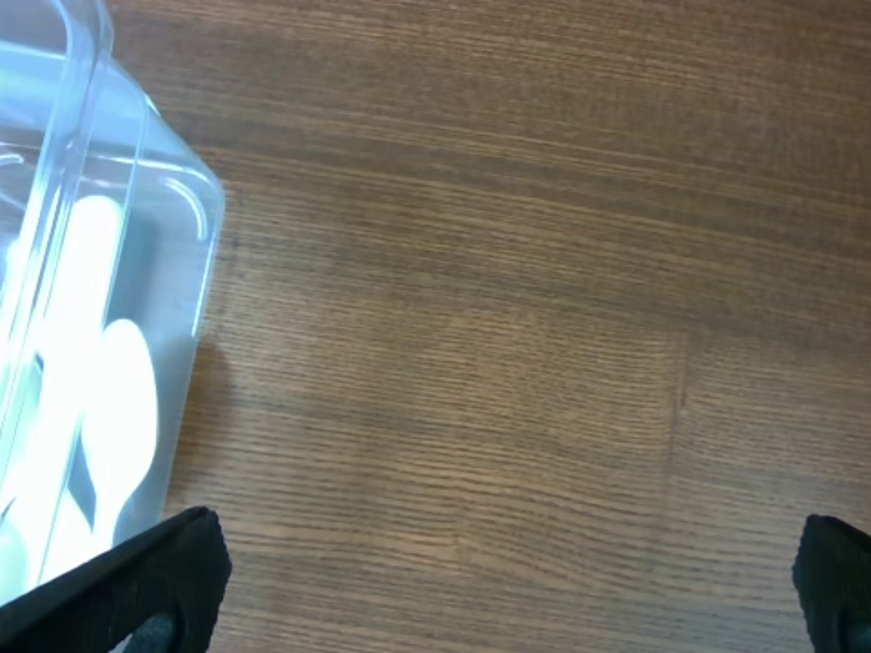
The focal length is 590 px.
(1) With respect to the gripper, is the white utensil near x=122, y=405 located on the left or on the right?
Solution: left
(2) Suppose you drive the end effector forward by 6 cm. Would you still come up short of the white utensil near x=122, y=405? (Y/N)
Solution: Y.
(3) Should the arm shift up or down, in the image from its camera, to be aimed at the container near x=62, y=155?
Solution: up
(4) By how much should the gripper move forward to bring its tips level with the container, in centimetres? Just the number.
Solution: 6.2
(5) Looking at the image, is the container situated on the gripper's left or right?
Solution: left
